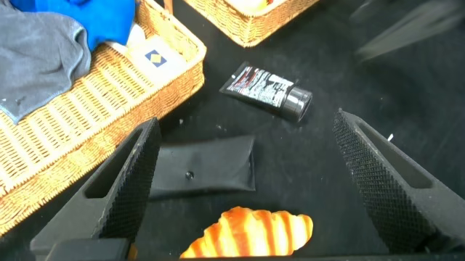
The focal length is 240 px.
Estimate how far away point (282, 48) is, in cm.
42.7
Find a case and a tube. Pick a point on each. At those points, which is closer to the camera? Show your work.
Case: pixel (203, 168), depth ≈ 28.2 cm
Tube: pixel (267, 90), depth ≈ 34.0 cm
Comparison: 28.2 < 34.0
Closer: case
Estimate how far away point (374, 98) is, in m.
0.394
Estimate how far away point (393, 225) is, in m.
0.078
